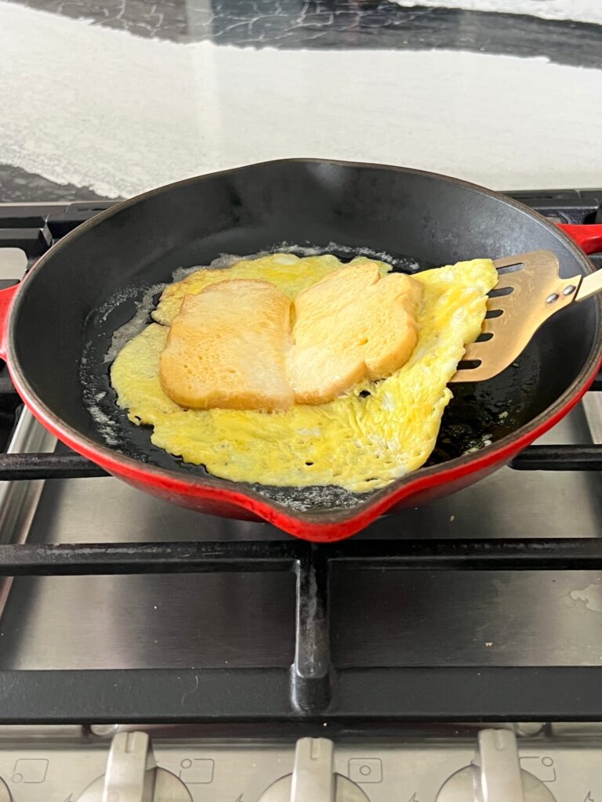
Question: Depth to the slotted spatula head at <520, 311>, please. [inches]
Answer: 24.5 in

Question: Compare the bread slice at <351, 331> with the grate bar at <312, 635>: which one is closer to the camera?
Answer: The grate bar

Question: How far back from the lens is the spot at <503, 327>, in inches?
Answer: 24.4 in

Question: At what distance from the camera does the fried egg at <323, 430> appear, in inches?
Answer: 24.5 in

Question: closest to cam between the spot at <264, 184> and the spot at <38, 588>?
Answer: The spot at <38, 588>

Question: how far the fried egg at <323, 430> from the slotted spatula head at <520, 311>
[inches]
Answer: 4.8 in

